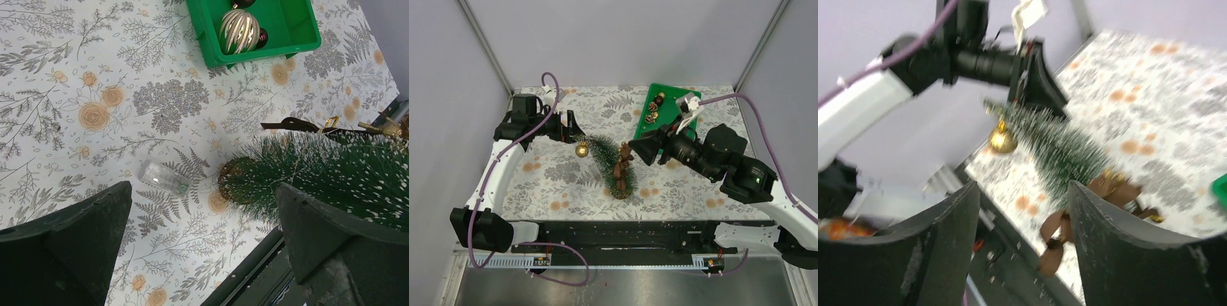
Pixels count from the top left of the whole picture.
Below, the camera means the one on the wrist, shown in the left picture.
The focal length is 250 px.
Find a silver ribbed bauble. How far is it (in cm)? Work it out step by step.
Position in the image: (240, 31)
Opposite edges: (219, 31), (260, 31)
Span in pixels = 260 − 219 = 41 px
Real span ≈ 6.7 cm
Depth = focal length × real span / span in pixels = 250 × 6.7 / 41 = 40.9 cm
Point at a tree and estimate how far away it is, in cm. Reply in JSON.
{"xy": [332, 172], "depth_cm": 19.8}
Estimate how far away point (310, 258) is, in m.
0.100
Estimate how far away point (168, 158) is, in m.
0.396
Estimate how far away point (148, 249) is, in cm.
37.0
